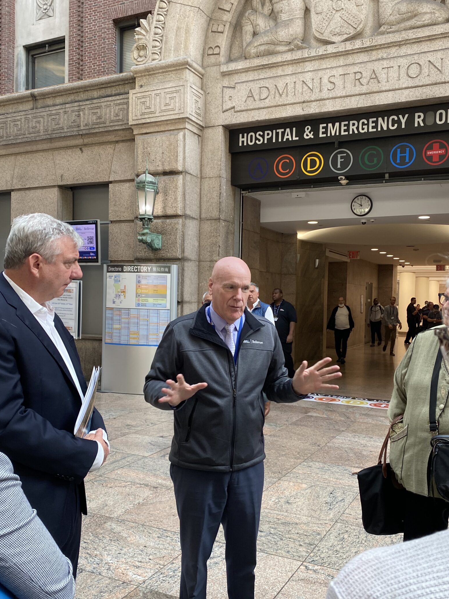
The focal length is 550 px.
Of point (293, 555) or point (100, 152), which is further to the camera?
point (100, 152)

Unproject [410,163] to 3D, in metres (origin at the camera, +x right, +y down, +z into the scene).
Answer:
(2.99, -2.17, 8.85)

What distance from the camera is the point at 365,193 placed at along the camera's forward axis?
32.8 ft

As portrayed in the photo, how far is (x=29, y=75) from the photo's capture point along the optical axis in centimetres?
1255

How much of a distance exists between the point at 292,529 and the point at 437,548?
3690mm

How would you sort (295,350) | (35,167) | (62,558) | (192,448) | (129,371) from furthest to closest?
(295,350) > (35,167) > (129,371) > (192,448) > (62,558)

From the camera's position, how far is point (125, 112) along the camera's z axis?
10434mm

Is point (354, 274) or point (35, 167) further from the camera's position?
point (354, 274)

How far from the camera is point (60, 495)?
7.28 ft

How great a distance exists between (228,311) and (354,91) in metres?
7.09

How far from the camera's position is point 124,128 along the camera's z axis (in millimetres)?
10425

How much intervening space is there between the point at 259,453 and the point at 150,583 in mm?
1280

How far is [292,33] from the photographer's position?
9327 mm

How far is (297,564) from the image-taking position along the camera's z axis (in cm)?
362

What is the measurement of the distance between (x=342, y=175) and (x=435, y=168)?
4.85 ft

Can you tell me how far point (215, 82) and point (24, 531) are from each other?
9576 mm

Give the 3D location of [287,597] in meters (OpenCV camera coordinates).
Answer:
(0.38, 1.79, 3.25)

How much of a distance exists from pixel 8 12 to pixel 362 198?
8934mm

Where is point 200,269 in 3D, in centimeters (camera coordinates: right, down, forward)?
(-45, -55, 1005)

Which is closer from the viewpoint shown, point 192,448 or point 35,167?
point 192,448

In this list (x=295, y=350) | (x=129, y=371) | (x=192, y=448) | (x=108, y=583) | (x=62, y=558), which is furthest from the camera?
(x=295, y=350)

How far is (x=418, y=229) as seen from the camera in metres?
13.2

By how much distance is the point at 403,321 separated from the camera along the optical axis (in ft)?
111
